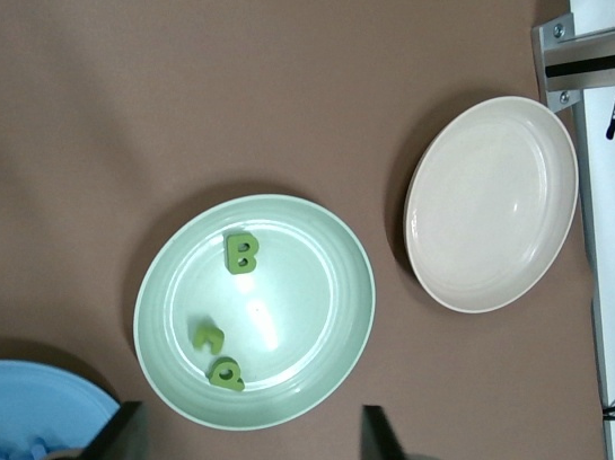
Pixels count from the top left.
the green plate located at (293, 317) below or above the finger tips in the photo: Above.
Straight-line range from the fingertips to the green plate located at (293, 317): 22 cm.
